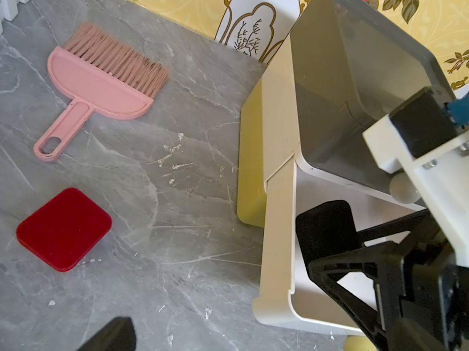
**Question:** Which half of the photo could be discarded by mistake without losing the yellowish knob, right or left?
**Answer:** Left

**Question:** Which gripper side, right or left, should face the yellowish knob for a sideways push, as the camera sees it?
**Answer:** Right

